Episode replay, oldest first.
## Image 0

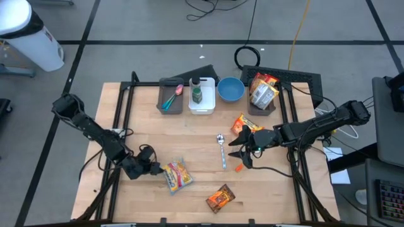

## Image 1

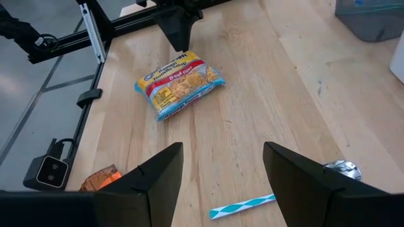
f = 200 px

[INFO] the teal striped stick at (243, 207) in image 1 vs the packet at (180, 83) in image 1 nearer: the teal striped stick
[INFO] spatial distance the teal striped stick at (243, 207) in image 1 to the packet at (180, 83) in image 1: 21.5 cm
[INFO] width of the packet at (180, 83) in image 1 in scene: 12.4 cm
